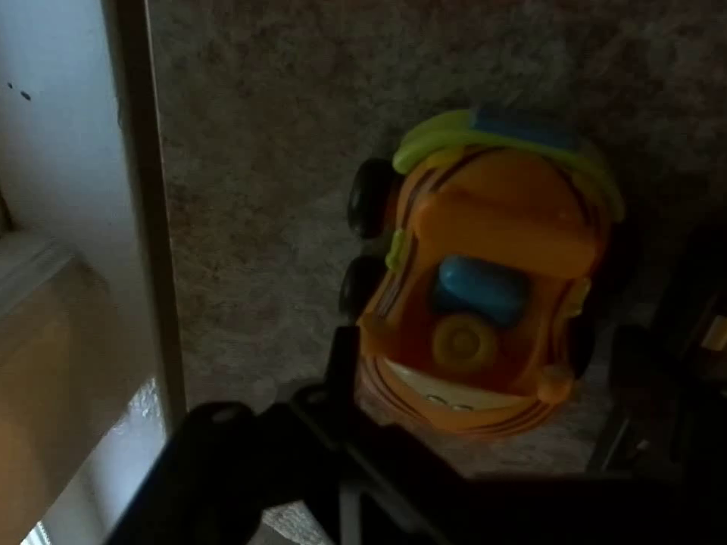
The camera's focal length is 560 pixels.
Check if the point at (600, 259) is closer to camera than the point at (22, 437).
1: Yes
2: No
1
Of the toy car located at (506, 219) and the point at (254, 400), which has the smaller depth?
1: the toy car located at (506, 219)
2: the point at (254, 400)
1
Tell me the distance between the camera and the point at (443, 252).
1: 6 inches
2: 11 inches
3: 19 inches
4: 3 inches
1
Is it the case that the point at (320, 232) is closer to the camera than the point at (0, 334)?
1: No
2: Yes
2
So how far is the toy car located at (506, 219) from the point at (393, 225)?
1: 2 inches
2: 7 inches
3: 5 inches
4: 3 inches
1
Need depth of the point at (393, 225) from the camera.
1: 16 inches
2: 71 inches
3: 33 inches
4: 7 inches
4
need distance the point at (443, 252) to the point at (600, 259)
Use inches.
2 inches
